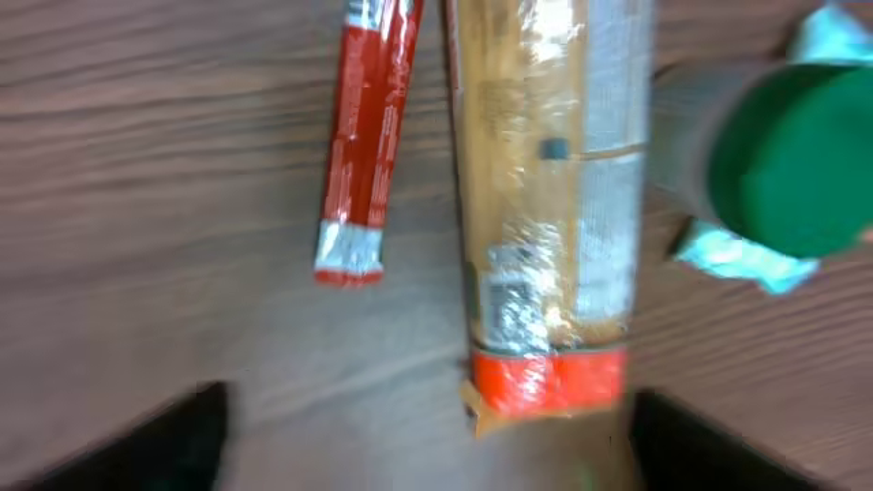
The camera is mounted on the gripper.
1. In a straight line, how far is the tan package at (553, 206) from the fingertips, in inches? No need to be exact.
5 in.
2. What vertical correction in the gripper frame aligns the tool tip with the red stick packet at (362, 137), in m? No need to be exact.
Up 0.03 m.
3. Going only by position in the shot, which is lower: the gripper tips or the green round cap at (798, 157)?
The gripper tips.
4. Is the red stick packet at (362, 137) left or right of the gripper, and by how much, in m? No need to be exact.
Left 0.03 m.
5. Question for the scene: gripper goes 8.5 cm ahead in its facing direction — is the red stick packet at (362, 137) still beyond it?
Yes.
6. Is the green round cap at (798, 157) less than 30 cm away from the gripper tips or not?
Yes.
